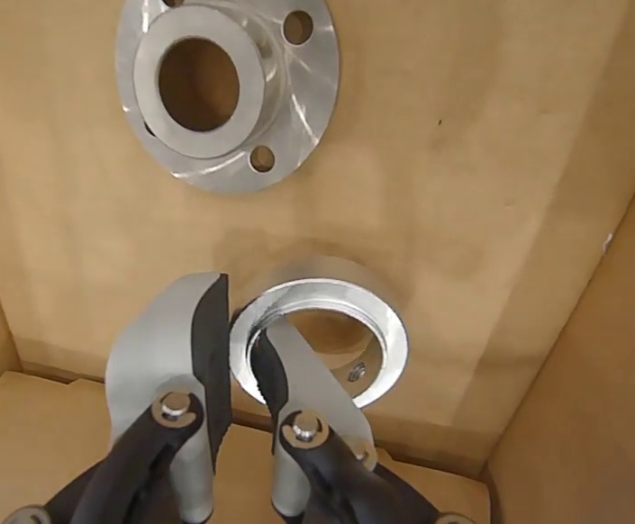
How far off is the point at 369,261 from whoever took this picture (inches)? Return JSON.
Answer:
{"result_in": 5.0}
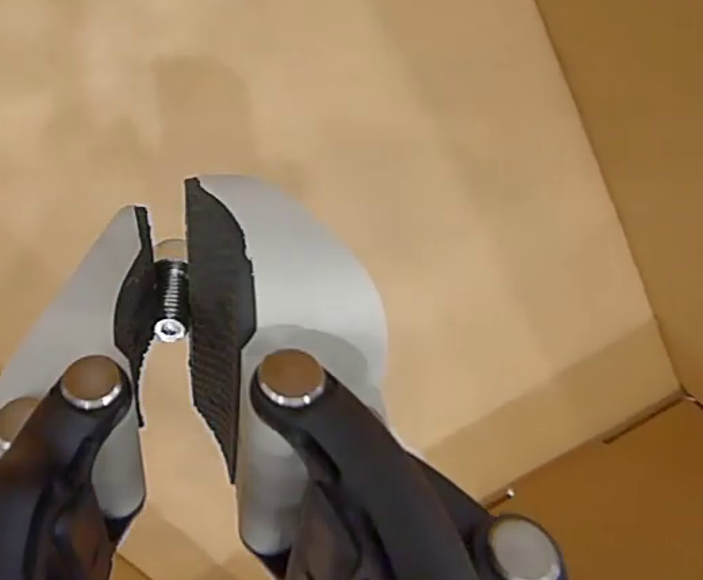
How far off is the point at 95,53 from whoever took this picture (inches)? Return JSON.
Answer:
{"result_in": 5.6}
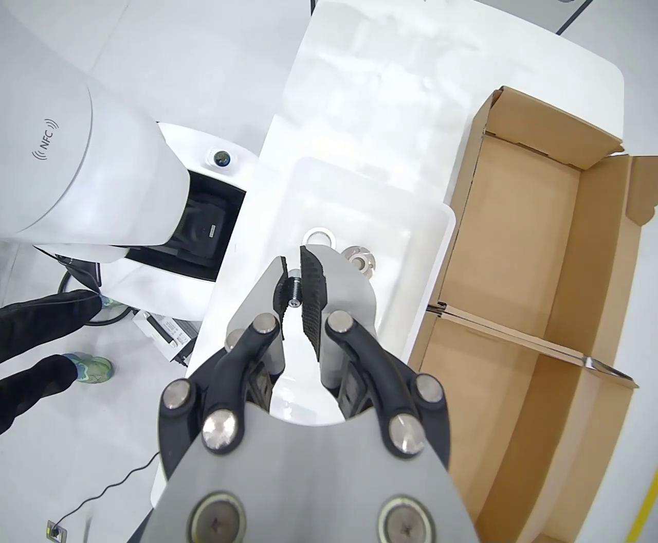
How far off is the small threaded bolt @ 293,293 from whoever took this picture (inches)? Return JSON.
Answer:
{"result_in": 4.9}
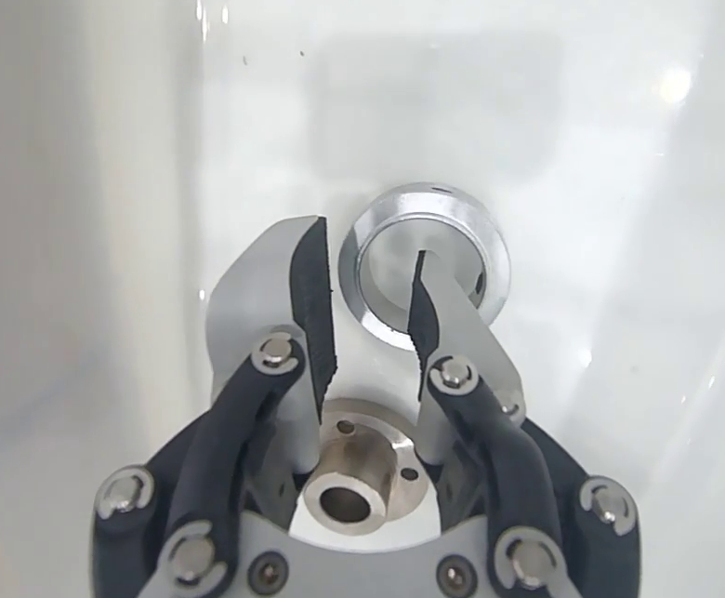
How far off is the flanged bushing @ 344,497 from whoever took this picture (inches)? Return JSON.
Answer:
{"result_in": 6.3}
